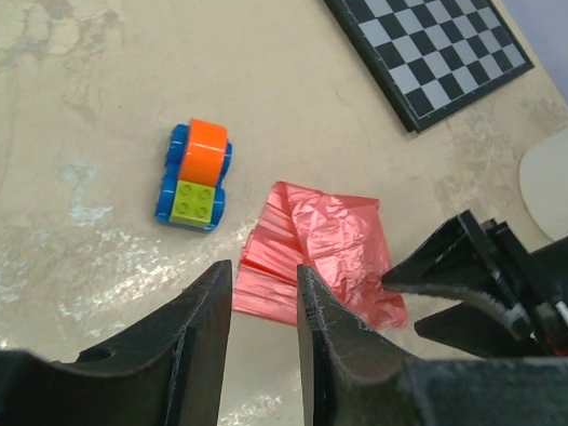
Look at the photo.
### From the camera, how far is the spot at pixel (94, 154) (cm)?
Approx. 36.8 centimeters

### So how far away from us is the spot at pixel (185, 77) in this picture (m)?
Approx. 0.427 meters

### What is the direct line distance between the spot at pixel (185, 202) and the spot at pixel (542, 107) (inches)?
Approx. 24.7 inches

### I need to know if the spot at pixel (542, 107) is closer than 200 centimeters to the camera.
Yes

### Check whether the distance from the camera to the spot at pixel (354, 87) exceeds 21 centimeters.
Yes

